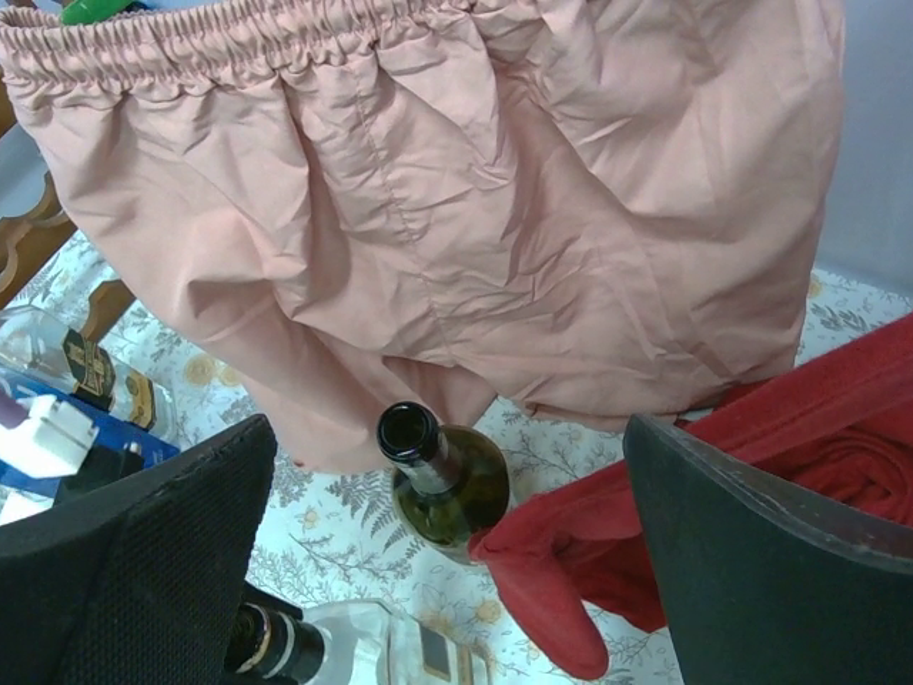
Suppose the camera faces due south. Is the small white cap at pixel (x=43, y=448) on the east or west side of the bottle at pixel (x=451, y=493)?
east
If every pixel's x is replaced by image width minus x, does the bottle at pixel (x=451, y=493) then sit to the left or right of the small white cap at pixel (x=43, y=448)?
left
